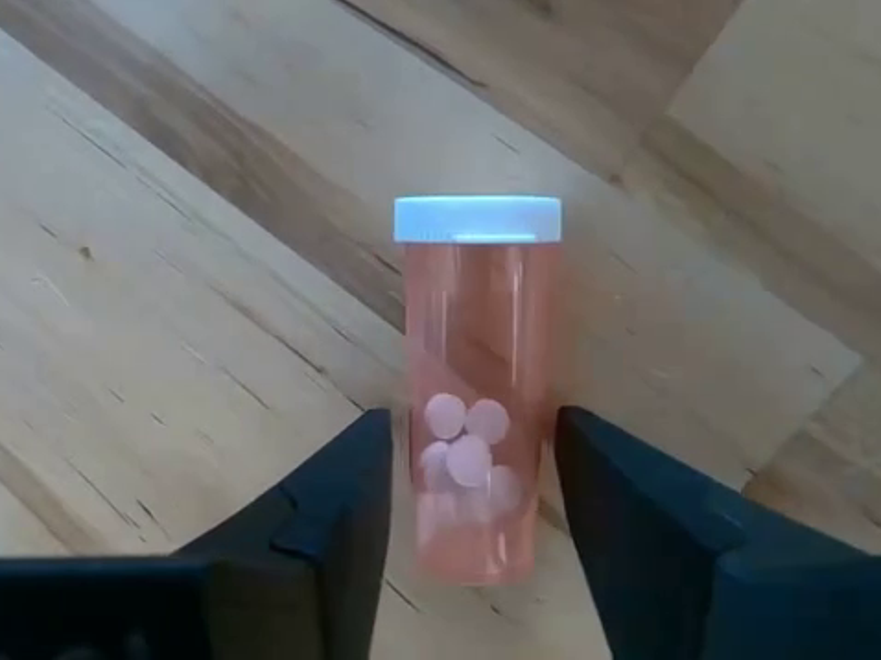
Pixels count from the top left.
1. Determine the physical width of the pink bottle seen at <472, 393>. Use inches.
1.0
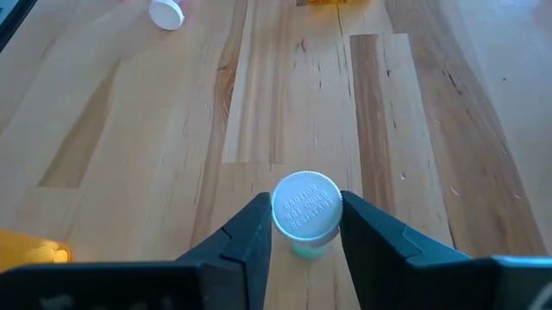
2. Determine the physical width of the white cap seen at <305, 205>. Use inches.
1.0
